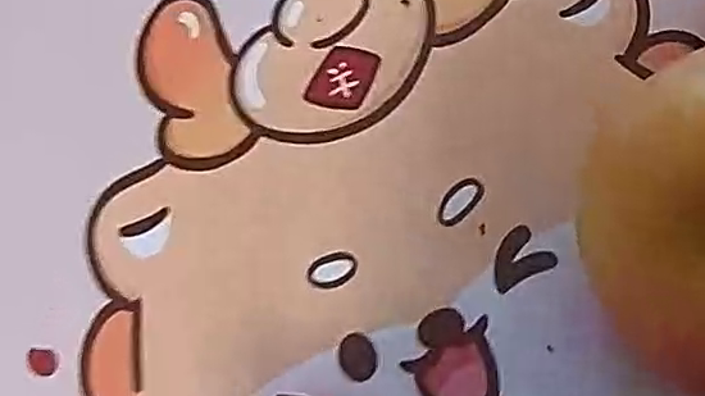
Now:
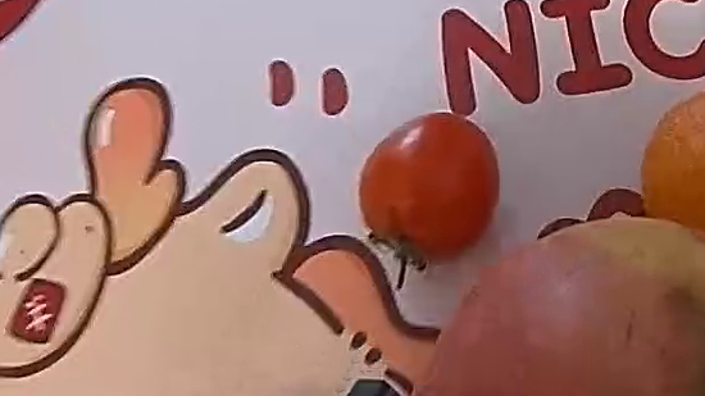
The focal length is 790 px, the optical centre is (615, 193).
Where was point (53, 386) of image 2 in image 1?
[362, 152]
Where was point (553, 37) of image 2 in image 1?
out of view
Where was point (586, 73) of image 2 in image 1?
out of view
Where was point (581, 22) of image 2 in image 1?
out of view
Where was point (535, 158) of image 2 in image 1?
out of view
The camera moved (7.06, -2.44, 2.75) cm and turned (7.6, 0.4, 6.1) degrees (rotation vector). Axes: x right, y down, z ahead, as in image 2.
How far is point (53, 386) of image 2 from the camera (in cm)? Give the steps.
Match in image 1: (362, 152)
Lens distortion: too large to triangulate
Depth: about 14.1 cm
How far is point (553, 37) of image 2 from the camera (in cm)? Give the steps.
Match in image 1: out of view, so can't triangulate
Depth: about 19.0 cm
